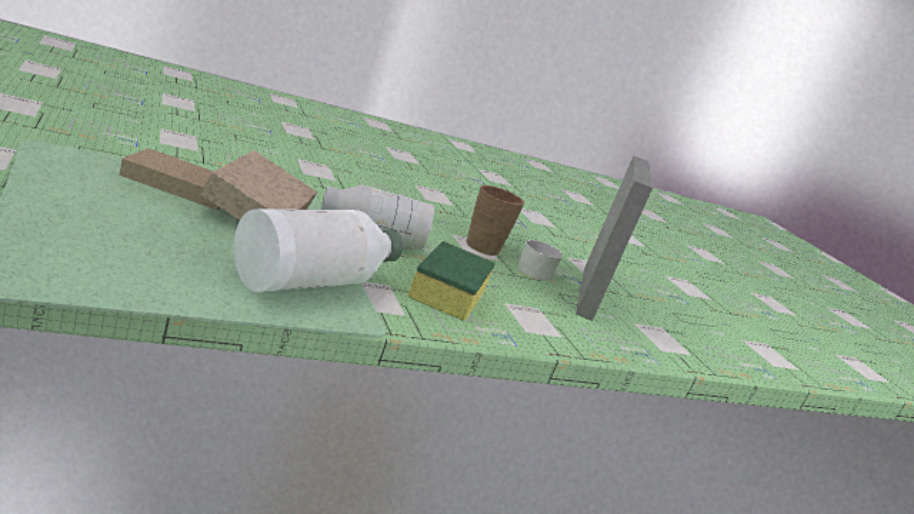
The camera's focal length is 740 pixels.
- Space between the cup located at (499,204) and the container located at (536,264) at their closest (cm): 2
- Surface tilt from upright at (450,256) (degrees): 90
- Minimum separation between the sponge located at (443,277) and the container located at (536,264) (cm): 10
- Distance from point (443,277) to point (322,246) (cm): 13
